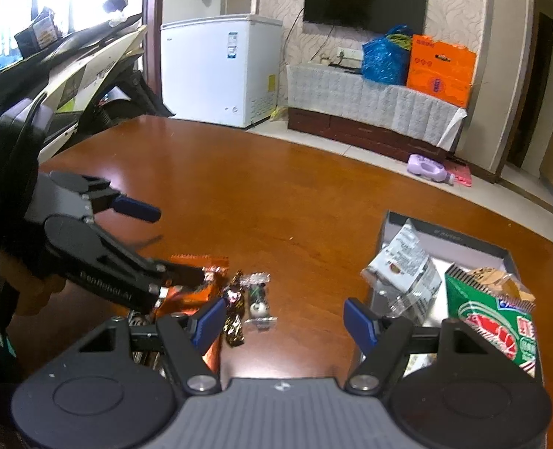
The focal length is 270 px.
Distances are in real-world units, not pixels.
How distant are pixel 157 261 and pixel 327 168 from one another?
0.337 meters

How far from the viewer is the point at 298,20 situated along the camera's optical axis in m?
1.832

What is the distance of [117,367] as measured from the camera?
0.055 metres

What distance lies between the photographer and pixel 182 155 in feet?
1.559

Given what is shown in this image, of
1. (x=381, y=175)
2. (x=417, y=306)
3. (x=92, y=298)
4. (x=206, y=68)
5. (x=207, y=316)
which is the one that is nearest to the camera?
(x=207, y=316)

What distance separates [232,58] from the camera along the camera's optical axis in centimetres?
164.1

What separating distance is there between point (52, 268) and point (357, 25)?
2.265 metres

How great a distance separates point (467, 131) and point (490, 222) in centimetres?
181.2

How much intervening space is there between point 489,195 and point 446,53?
1008 mm

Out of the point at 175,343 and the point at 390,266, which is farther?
the point at 390,266

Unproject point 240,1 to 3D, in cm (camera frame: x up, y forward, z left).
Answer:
(210.0, 192.7, 34.2)

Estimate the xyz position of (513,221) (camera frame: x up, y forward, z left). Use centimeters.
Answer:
(1.1, 37.7, -45.1)

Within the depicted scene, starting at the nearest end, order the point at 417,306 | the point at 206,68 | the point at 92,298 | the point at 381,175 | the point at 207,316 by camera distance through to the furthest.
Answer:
the point at 207,316
the point at 417,306
the point at 92,298
the point at 381,175
the point at 206,68

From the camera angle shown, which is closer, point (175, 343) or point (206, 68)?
point (175, 343)

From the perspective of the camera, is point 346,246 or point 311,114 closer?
point 346,246

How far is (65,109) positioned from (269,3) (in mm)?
1983

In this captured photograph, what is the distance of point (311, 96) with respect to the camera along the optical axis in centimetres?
176.4

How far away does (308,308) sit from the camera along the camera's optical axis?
237mm

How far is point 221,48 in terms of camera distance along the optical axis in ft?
5.326

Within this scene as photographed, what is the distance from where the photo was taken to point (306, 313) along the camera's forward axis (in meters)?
0.232

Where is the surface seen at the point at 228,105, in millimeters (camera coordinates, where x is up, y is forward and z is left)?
(881, 1873, 353)

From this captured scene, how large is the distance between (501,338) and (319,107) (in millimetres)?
1893

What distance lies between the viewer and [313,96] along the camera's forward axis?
5.776 ft
